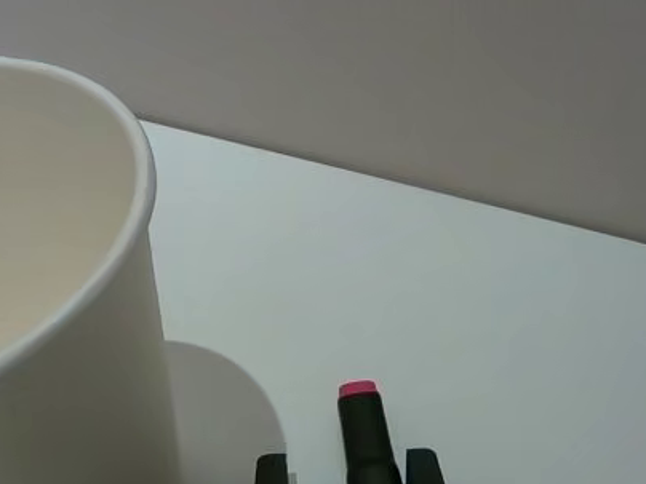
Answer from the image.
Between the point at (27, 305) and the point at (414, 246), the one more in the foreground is the point at (27, 305).
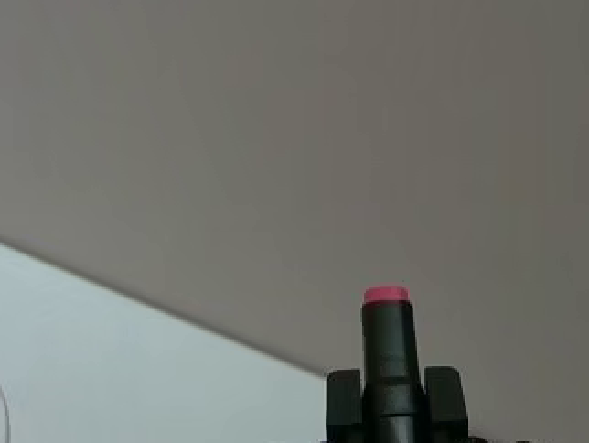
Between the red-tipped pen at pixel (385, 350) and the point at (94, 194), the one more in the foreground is the red-tipped pen at pixel (385, 350).
